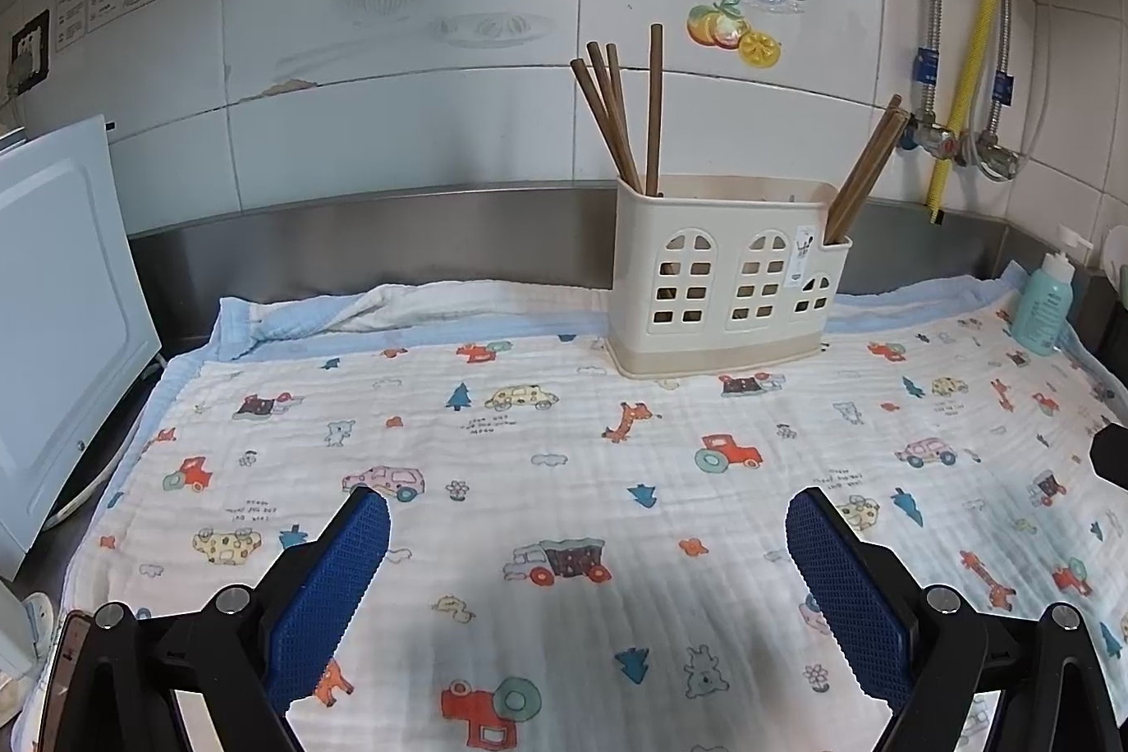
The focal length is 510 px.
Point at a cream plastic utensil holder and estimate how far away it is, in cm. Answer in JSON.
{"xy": [725, 269], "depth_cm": 34.5}
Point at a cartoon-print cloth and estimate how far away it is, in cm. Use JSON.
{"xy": [588, 662], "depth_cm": 19.7}
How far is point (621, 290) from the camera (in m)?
0.369
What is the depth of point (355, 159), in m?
0.403
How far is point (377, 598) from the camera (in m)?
0.215
